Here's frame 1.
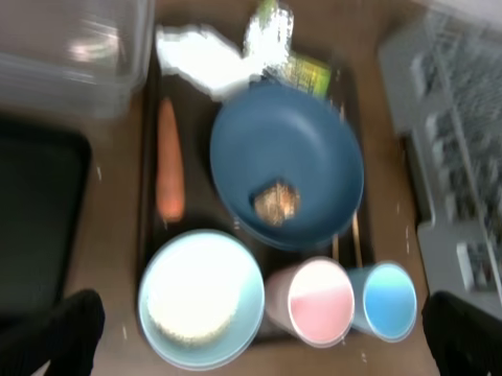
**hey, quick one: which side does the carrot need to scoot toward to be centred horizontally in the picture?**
Right

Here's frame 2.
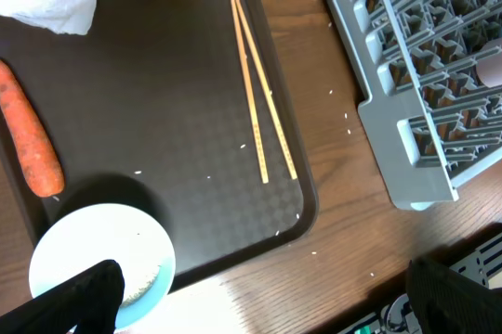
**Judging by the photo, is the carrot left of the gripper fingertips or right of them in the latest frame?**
Left

